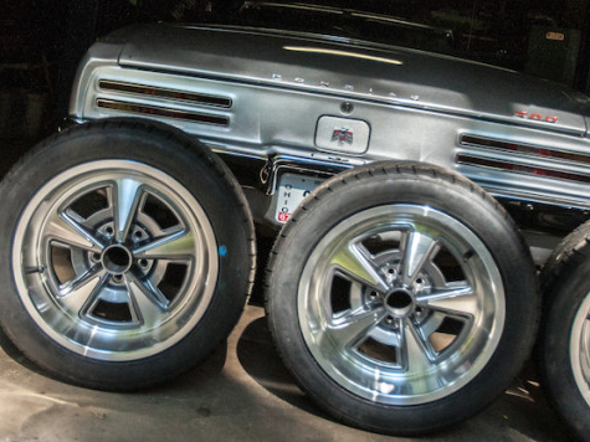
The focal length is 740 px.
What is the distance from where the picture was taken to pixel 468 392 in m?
2.64

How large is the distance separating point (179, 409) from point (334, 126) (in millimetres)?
1251

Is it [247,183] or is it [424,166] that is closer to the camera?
[424,166]

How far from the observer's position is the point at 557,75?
24.9ft

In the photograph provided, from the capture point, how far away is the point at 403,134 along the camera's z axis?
3.04 m

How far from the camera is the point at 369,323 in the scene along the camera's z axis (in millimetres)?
2718

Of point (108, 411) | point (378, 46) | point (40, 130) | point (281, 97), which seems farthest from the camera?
point (40, 130)

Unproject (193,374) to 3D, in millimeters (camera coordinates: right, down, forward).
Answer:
(-404, 597, 2956)

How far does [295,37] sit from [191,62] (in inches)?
32.0

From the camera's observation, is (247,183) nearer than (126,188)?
No

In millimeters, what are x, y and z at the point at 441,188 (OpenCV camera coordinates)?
(500, -117, 2572)

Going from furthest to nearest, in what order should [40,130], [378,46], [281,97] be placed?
[40,130] → [378,46] → [281,97]

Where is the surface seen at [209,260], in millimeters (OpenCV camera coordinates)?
(-308, 136, 2649)

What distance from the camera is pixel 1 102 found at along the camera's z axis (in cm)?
753

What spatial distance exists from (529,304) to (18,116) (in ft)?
21.4

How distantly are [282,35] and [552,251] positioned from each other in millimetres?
1677

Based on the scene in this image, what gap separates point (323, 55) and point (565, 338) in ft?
4.95

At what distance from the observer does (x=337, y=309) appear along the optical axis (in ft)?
12.5

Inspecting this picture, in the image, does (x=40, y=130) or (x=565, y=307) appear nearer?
(x=565, y=307)

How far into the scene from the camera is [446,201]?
2565 millimetres

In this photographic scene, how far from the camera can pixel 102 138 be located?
2578 millimetres

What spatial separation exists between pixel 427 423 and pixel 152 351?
3.25ft

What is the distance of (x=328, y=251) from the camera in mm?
2640
